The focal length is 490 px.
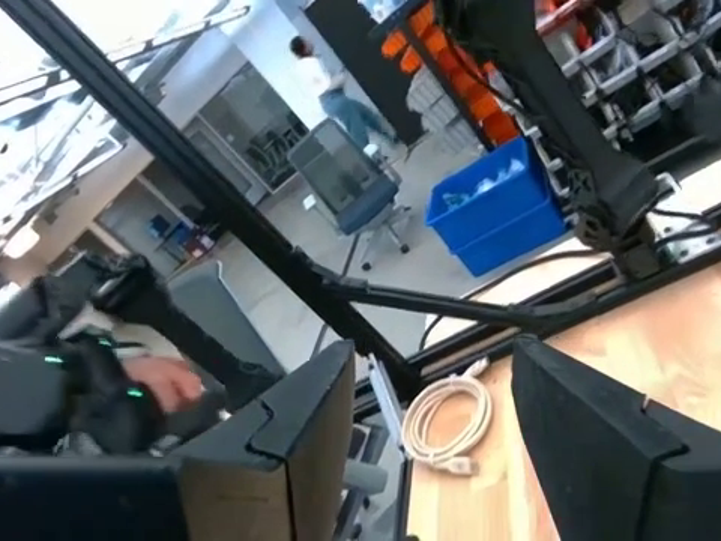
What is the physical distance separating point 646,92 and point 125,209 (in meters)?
4.778

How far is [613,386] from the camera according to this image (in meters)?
0.076

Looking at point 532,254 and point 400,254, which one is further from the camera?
point 400,254

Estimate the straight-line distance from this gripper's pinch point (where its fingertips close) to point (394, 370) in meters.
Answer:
0.629

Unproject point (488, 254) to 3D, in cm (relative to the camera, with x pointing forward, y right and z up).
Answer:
(243.7, 65.7, 8.0)

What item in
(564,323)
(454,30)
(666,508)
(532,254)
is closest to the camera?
(666,508)

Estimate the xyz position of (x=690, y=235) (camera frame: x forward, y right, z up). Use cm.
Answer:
(55.0, 39.1, 4.2)

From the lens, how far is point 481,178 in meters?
2.625

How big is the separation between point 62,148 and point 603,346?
5456mm

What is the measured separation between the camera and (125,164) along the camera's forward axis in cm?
496.4

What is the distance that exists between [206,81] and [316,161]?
2201 millimetres

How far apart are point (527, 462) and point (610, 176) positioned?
0.325 m

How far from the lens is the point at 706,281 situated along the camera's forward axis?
525 millimetres

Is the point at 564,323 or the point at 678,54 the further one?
the point at 678,54

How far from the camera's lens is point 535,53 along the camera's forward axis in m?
0.468

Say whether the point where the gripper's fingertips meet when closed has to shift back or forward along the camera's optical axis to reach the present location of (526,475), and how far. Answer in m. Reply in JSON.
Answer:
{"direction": "forward", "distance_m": 0.403}

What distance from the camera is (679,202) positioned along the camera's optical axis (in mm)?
617

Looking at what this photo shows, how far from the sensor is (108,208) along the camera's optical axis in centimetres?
504.4

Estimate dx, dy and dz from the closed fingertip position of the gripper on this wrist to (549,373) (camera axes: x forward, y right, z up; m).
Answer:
(-0.025, 0.017, 0.001)

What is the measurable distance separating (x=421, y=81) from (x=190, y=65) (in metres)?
3.155

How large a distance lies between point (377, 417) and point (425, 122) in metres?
2.467

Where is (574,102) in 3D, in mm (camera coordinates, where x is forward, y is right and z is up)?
(486, 221, 172)

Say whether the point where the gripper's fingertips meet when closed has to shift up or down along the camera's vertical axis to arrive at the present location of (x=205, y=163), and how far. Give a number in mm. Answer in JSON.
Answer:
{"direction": "up", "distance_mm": 147}

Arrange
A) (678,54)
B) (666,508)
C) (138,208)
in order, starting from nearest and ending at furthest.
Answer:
(666,508) → (678,54) → (138,208)

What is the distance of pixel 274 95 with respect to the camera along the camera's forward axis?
5070 millimetres

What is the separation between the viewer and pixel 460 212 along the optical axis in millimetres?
2370

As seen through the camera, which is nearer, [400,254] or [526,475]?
[526,475]
